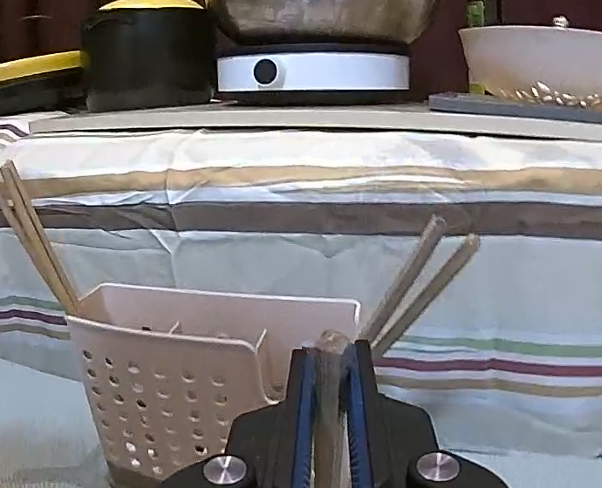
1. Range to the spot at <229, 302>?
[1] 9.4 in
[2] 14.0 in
[2] 14.0 in
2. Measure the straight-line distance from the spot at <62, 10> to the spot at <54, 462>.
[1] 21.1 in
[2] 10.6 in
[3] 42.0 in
[3] 42.0 in
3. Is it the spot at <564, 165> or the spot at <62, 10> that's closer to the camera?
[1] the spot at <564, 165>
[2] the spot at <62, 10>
[1] the spot at <564, 165>
